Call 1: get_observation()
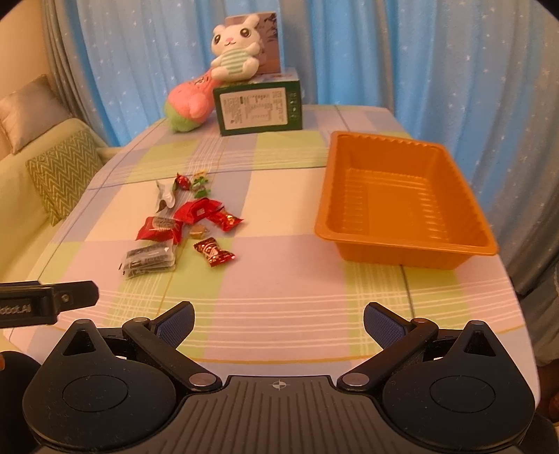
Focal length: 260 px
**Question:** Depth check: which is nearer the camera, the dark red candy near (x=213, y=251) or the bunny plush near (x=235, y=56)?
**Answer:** the dark red candy

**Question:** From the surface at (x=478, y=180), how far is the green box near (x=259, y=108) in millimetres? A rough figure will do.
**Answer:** roughly 898 millimeters

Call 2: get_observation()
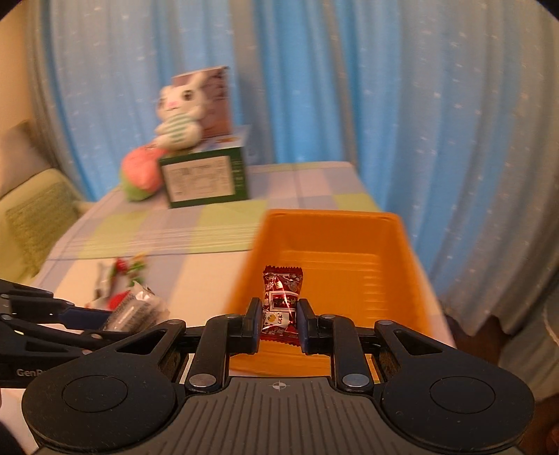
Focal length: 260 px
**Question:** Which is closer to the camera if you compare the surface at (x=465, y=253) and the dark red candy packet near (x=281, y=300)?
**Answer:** the dark red candy packet near (x=281, y=300)

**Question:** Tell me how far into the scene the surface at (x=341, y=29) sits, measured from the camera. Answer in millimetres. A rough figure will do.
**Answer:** roughly 517 millimeters

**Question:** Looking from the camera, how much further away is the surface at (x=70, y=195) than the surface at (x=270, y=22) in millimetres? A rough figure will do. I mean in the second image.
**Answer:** roughly 575 millimeters

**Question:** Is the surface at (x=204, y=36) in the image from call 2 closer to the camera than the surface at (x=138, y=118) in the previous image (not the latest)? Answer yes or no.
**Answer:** yes

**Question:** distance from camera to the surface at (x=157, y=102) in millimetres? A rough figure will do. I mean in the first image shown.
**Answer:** roughly 1014 millimeters

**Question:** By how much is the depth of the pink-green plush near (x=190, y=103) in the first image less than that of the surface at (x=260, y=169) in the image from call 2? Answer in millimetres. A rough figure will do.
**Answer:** 155 millimeters

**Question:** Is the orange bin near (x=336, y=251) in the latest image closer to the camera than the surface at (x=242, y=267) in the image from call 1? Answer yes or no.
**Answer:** no

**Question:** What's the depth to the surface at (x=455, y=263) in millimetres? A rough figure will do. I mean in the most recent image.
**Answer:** roughly 930 millimeters

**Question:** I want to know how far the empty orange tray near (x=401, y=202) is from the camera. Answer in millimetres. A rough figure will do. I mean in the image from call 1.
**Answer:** roughly 383 millimeters

